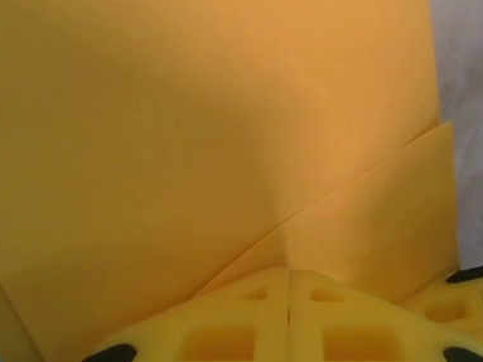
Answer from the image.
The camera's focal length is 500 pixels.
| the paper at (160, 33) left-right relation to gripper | left |
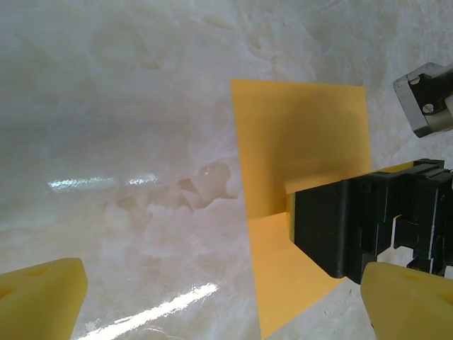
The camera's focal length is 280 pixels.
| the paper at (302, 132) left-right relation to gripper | right |
